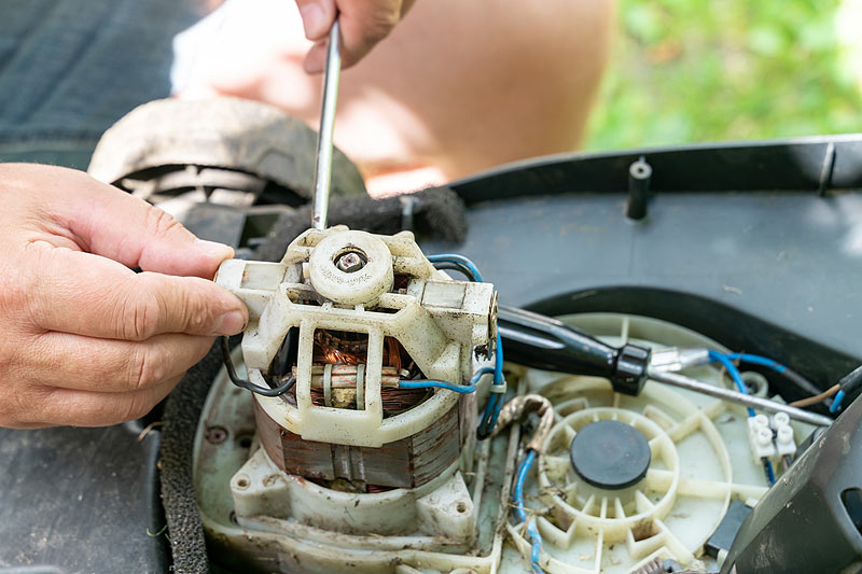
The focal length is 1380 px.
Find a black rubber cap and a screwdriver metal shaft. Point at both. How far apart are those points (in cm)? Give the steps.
Black rubber cap: at (610, 455), depth ≈ 48.2 cm
Screwdriver metal shaft: at (327, 131), depth ≈ 52.9 cm
Offset across the image ≈ 15.7 cm
Depth offset = 52.9 - 48.2 = 4.7 cm
Total distance = √(offset across the image² + depth offset²) = √(15.7² + 4.7²) = 16.4 cm
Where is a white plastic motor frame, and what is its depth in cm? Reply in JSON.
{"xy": [364, 310], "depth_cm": 43.3}
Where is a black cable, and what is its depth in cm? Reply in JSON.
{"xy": [249, 383], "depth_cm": 44.9}
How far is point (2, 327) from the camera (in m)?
0.453
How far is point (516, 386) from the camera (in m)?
0.536
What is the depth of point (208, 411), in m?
0.519
